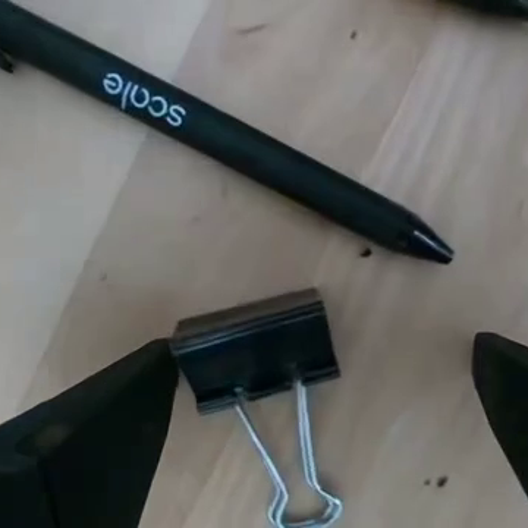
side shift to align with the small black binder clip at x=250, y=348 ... left: 0.015 m
